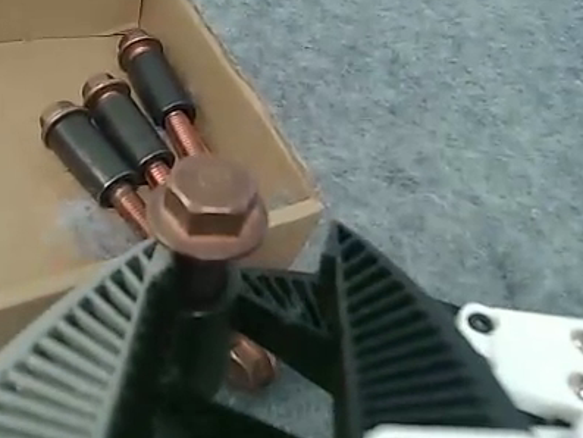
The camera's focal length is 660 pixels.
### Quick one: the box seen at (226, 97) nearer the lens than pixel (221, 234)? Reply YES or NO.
NO.

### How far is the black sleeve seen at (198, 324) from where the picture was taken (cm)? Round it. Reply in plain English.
The camera is 13 cm from the black sleeve seen at (198, 324).

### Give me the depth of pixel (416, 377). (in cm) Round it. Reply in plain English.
9 cm.

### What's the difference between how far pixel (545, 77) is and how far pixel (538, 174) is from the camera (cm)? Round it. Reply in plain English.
It's 5 cm farther away.

